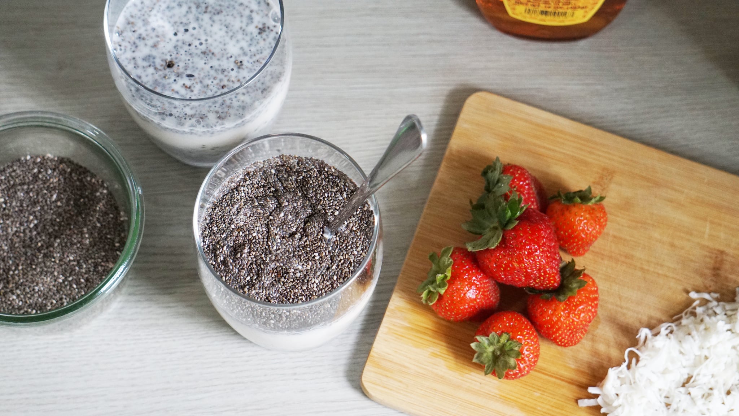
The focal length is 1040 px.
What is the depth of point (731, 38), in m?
0.579
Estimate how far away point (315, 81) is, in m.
0.556
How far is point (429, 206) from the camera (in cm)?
52.9
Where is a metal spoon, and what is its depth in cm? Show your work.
Location: (385, 169)
Endpoints: (326, 237), (422, 126)
Apparent size = √((422 - 326)² + (237 - 126)²) = 147 px
Physical size ≈ 6.3 cm
Distance = focal length · physical size / apparent size = 1040 · 6.3 / 147 = 44.6 cm
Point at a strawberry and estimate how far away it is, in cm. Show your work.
Location: (514, 243)
Endpoints: (474, 203), (556, 286)
Apparent size = √((556 - 474)² + (286 - 203)²) = 117 px
Physical size ≈ 5.5 cm
Distance = focal length · physical size / apparent size = 1040 · 5.5 / 117 = 48.9 cm
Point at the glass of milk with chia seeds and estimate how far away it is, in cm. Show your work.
Location: (279, 246)
Endpoints: (259, 139), (310, 348)
Apparent size = √((310 - 259)² + (348 - 139)²) = 215 px
Physical size ≈ 9.8 cm
Distance = focal length · physical size / apparent size = 1040 · 9.8 / 215 = 47.4 cm
